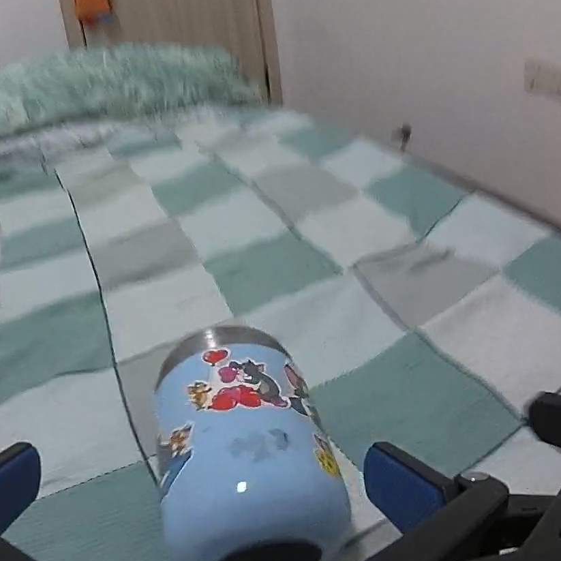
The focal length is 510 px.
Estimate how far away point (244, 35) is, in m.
2.05
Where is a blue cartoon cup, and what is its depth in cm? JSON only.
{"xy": [253, 492], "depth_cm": 17.9}
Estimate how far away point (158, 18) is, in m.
1.87
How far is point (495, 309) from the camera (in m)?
0.33
